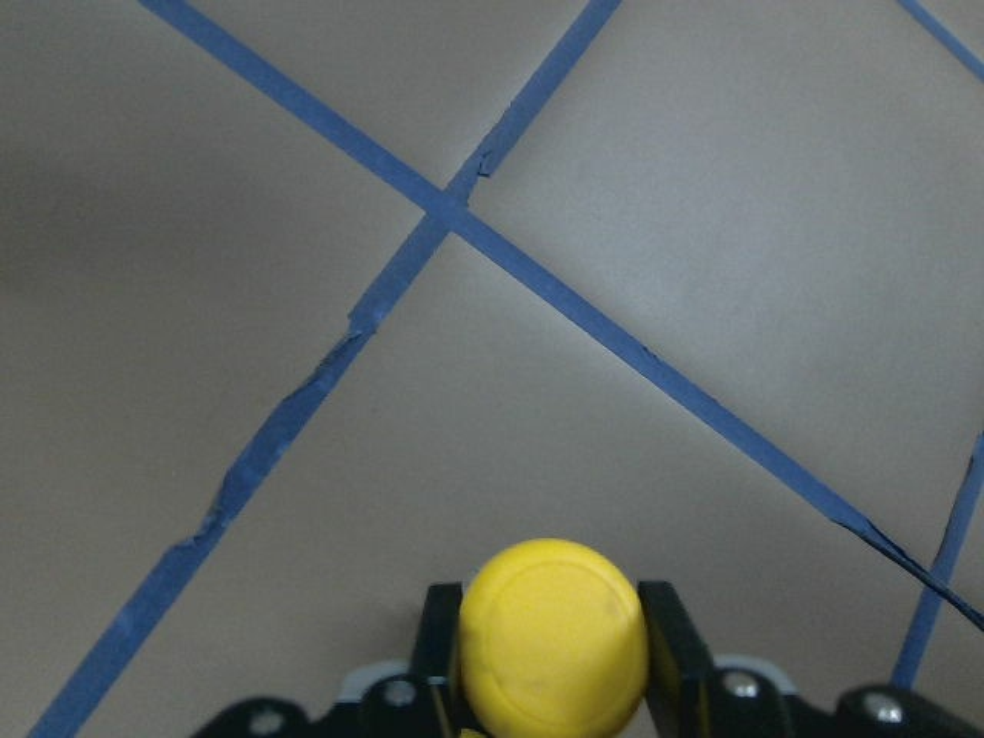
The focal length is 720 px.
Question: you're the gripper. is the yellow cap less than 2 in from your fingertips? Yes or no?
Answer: yes

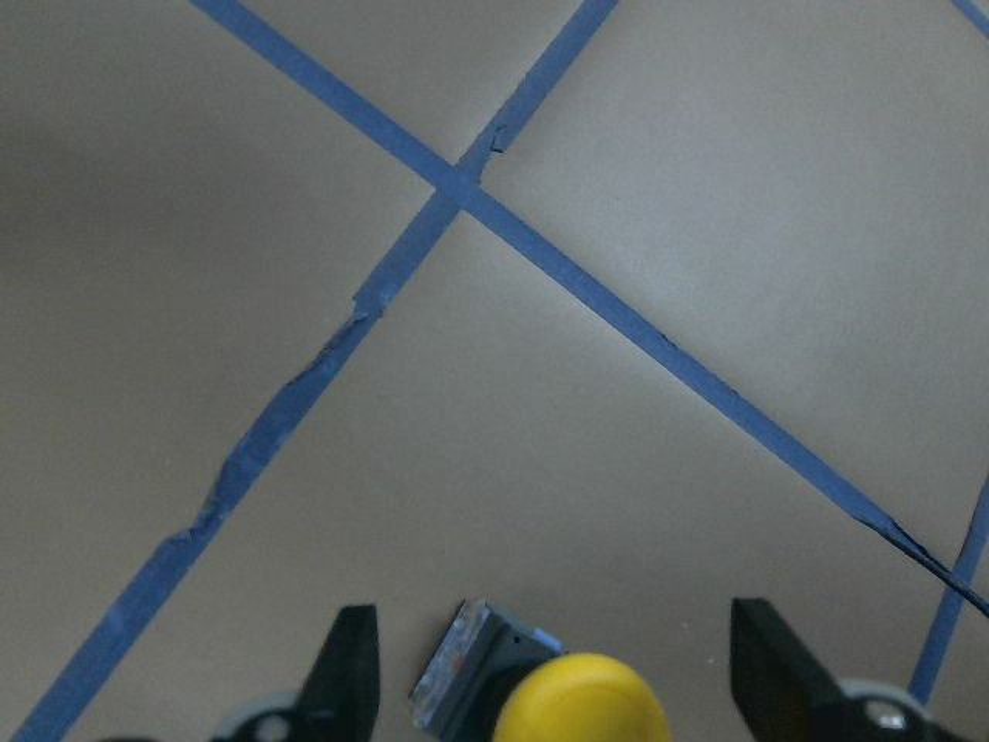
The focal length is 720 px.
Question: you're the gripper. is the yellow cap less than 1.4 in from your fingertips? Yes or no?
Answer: yes

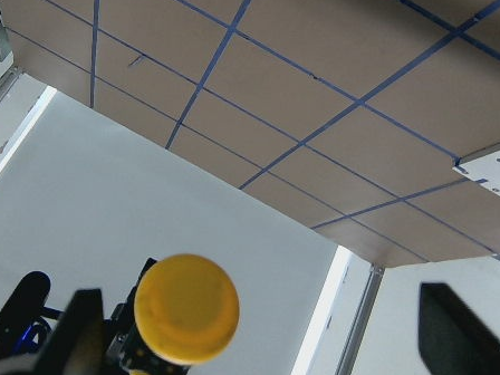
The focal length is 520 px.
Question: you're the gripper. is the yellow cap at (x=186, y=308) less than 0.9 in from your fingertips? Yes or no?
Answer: no

